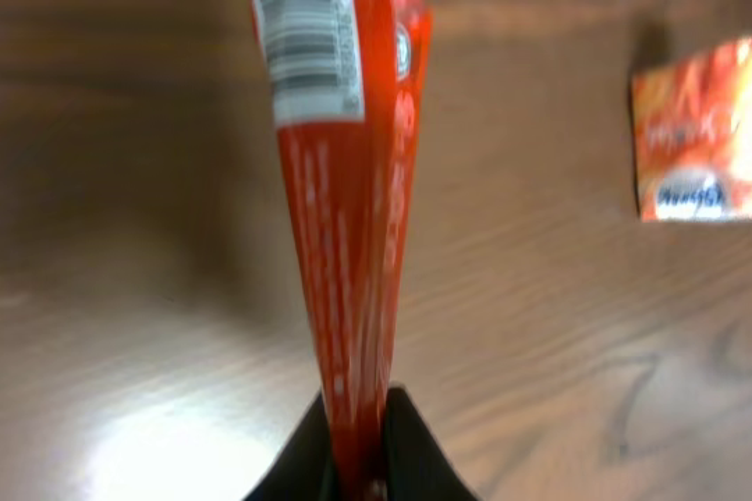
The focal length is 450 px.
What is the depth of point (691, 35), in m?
0.248
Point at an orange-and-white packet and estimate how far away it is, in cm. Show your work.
Position in the image: (706, 120)
Edges: (703, 54), (710, 220)
Apparent size = sqrt((710 - 703)^2 + (220 - 54)^2) = 166 px
Actual size: about 7.4 cm
Distance from the camera = focal length * actual size / apparent size = 450 * 7.4 / 166 = 20.1 cm
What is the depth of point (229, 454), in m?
0.163
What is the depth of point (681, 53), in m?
0.246
